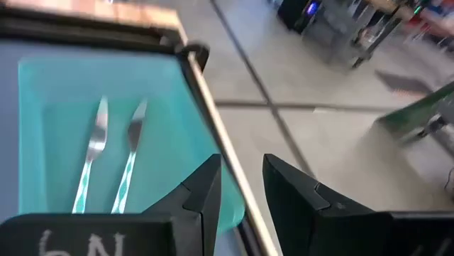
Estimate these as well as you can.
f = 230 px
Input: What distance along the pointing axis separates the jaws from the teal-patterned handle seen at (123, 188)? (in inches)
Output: 5.0 in
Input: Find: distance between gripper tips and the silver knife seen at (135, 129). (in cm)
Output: 25.7 cm
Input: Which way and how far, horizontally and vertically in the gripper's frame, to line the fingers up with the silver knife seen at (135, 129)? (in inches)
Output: left: 5.4 in and down: 2.4 in
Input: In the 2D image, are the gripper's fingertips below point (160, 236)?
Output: no
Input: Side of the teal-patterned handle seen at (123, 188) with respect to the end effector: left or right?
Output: left
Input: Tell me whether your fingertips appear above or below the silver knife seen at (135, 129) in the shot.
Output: below
